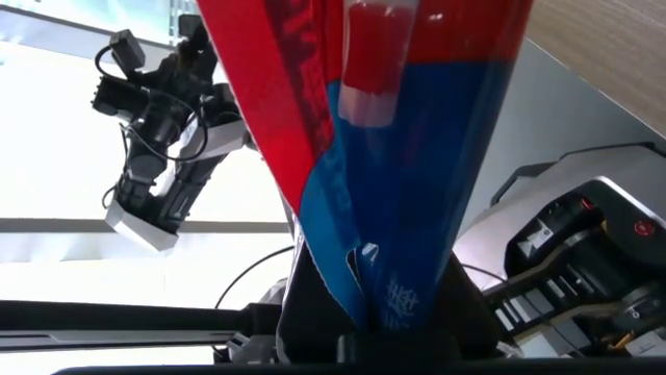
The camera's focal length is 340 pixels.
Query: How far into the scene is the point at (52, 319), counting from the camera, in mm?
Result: 281
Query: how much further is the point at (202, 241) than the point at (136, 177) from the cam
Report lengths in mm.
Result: 1181
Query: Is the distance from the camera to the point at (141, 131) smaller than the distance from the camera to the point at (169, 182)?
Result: Yes
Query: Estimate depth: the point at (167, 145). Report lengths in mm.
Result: 563
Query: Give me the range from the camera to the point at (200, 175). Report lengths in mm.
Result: 621
